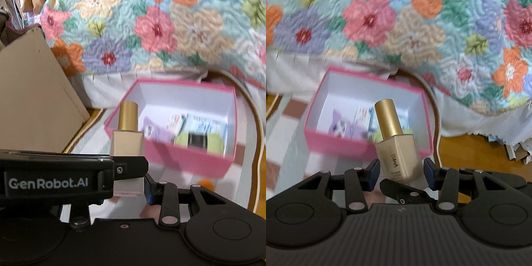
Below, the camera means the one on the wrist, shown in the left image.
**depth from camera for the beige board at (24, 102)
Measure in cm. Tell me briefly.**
Along the camera's viewing axis, the beige board at (24, 102) is 33.0 cm out.

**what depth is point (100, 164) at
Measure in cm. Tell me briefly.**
From where the picture was taken, point (100, 164) is about 6.7 cm away.

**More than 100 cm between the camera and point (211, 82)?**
no

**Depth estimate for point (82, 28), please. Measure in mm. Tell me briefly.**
The estimated depth of point (82, 28) from the camera is 361 mm.

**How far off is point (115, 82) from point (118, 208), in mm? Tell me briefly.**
The distance from point (118, 208) to point (115, 82) is 390 mm.

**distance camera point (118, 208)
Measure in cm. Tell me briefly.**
From the viewpoint of this photo, point (118, 208) is 31.7 cm away.

